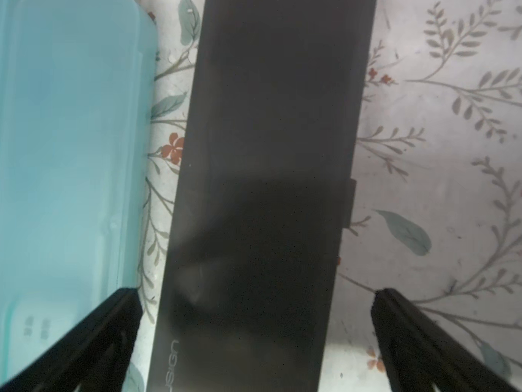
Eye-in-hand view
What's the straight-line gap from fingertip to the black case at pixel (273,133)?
roughly 2.6 in
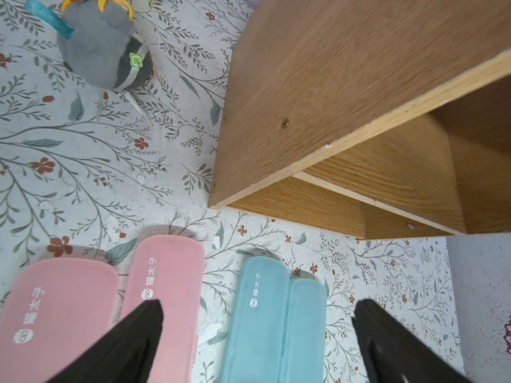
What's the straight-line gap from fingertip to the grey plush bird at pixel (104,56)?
roughly 9.8 in
